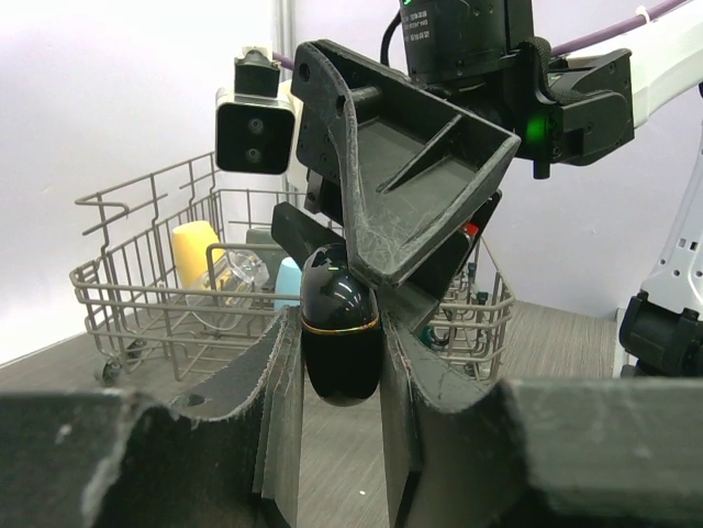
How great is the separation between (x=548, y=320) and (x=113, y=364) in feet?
2.146

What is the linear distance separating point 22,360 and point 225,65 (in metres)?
0.605

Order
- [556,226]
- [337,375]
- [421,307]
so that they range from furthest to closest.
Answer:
[556,226], [421,307], [337,375]

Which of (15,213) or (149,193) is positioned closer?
(15,213)

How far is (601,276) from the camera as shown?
75.1 centimetres

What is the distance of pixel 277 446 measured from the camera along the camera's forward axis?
0.079m

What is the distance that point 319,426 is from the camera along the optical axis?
1.569 ft

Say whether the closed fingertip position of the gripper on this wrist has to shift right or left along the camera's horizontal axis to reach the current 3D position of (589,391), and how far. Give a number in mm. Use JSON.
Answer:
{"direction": "right", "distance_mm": 22}

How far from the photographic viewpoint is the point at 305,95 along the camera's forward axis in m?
0.184

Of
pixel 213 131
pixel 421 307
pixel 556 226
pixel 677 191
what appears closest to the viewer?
pixel 421 307

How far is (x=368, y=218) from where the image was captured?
5.05 inches

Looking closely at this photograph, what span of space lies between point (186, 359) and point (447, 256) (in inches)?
19.83

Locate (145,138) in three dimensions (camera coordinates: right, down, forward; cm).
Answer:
(-34.9, -21.7, 72.2)

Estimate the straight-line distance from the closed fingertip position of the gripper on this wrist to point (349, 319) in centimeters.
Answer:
3.0

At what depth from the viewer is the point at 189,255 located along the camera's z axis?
668mm

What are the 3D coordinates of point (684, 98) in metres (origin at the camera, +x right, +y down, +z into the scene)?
(0.491, -0.248, 0.631)

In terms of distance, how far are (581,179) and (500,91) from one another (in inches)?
21.95

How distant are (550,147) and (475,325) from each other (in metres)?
0.228

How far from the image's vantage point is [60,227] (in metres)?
0.641

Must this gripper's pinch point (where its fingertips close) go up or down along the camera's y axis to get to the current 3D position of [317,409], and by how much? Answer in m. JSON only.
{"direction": "down", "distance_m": 0.149}

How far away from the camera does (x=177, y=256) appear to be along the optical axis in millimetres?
679

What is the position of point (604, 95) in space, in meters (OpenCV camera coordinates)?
(0.145, -0.098, 0.245)

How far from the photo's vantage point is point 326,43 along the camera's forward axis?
0.180 m

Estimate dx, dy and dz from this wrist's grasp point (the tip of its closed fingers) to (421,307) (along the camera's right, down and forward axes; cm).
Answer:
(3.4, 0.0, 4.6)

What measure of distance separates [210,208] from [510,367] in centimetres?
60.7

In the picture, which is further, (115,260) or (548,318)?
(548,318)
